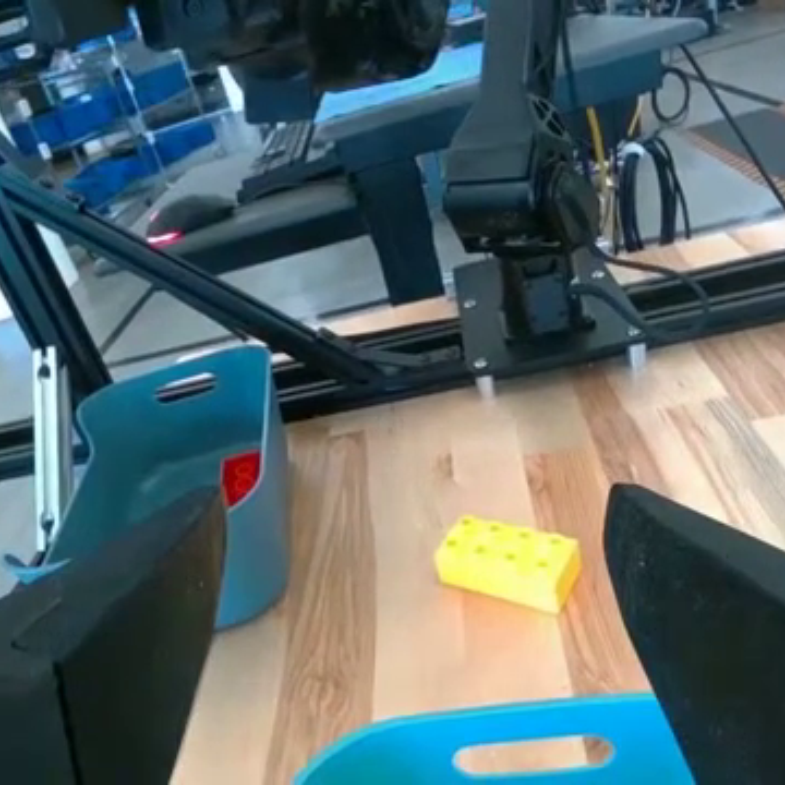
hand-cam up/down offset from the tool axis to the yellow block at (513, 563)	down 13.7 cm
fingertip-to-teal bin at (175, 421) distance	43.8 cm
